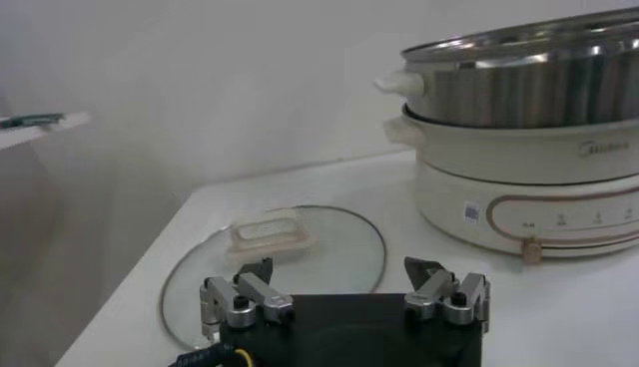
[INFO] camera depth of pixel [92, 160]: 71 cm.
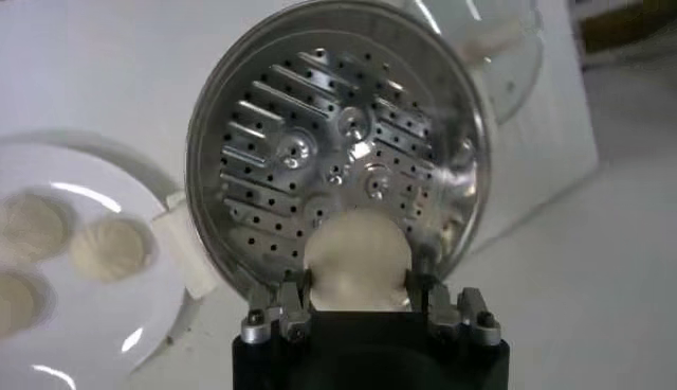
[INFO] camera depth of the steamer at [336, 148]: 37 cm.
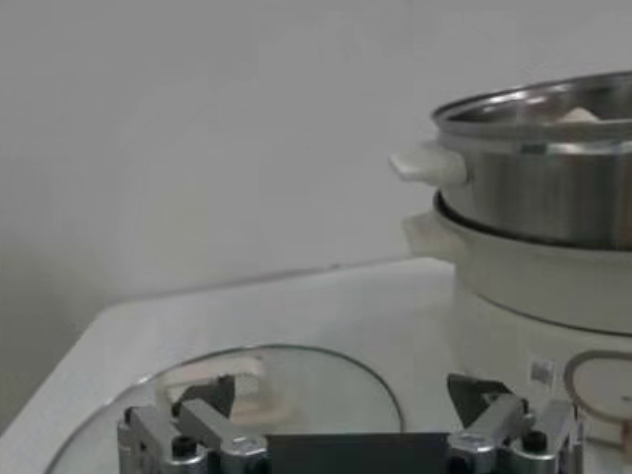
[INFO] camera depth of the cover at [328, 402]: 44 cm.
